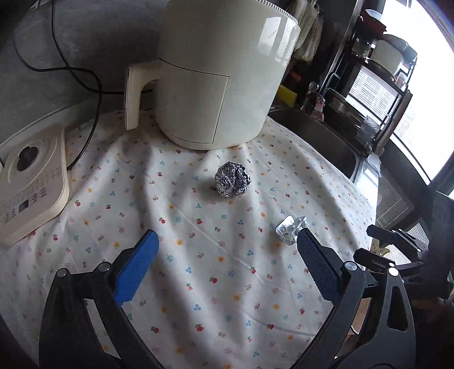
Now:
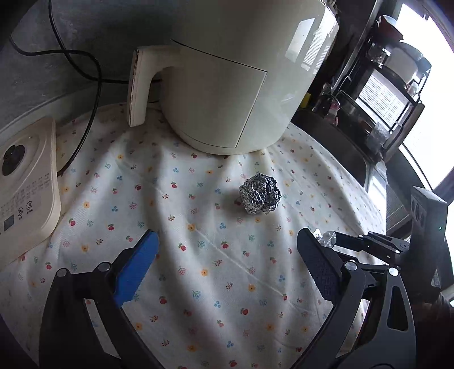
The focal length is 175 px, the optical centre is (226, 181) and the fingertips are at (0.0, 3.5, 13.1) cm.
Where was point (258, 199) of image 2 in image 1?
[227, 182]
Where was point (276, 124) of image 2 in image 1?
[250, 121]
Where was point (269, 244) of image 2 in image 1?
[239, 223]
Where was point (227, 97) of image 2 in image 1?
[199, 101]
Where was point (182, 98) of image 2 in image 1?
[166, 105]
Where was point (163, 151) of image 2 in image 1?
[152, 148]
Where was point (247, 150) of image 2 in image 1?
[225, 145]
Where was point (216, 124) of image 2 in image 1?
[194, 123]
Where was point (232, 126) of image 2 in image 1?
[207, 125]
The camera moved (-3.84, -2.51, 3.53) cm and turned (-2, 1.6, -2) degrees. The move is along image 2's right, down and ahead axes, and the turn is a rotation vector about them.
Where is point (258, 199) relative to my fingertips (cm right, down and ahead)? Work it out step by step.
Match in image 1: (227, 182)
Lens distortion: small
Without the rotation = (227, 182) rotated by (2, -1.6, 2) degrees = (222, 176)
Parallax in x = 222 - 258 = -36 px
Pixels from centre = 222 - 226 = -4 px
Depth = (focal length * move right - pixels from centre * move ahead) / parallax = (175 * (-3.84) - (-4) * 3.53) / (-36) = (-672 - (-14.12)) / (-36) = -657.88 / (-36) = 18.3 cm
Right of the camera = (x - centre x) * depth / focal length = (258 - 226) * 18.3 / 175 = 3.3 cm
Down from the camera = (y - centre y) * depth / focal length = (199 - 181) * 18.3 / 175 = 1.9 cm
From the fingertips = (right, down, depth) - fingertips = (3.3, 1.9, 18.3) - (0.0, 3.5, 13.1) = (3.3, -1.6, 5.2) cm
Is that point where the fingertips would close? no
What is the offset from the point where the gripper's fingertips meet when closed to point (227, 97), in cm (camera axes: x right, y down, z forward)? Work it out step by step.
Match in image 1: (199, 101)
Lens distortion: too large to triangulate
Depth by eye: about 16.9 cm
Right of the camera: about 0.0 cm
Down from the camera: about -8.9 cm
From the fingertips = (right, down, depth) - fingertips = (0.0, -8.9, 16.9) - (0.0, 3.5, 13.1) = (0.0, -12.4, 3.8) cm
Is that point where the fingertips would close? no
